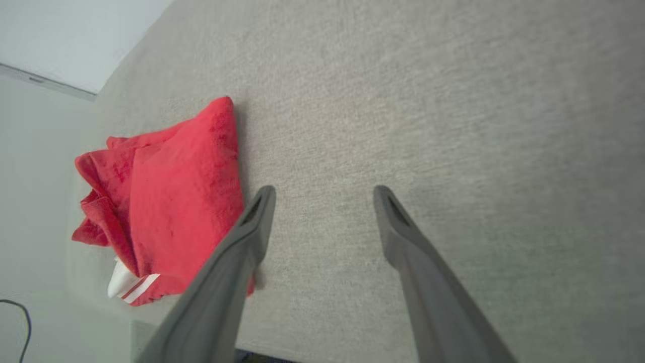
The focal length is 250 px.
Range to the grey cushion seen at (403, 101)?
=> Around 139 mm.
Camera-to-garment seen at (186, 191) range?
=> It's about 191 mm away.
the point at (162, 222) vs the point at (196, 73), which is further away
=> The point at (196, 73) is deeper.
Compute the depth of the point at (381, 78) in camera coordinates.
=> It's roughly 146 mm from the lens.
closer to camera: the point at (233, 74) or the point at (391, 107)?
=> Looks like the point at (391, 107).
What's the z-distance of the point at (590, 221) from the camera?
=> That's 94 mm.
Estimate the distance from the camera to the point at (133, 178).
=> Roughly 231 mm from the viewpoint.
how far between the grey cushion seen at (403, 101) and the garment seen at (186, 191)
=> Just about 169 mm.
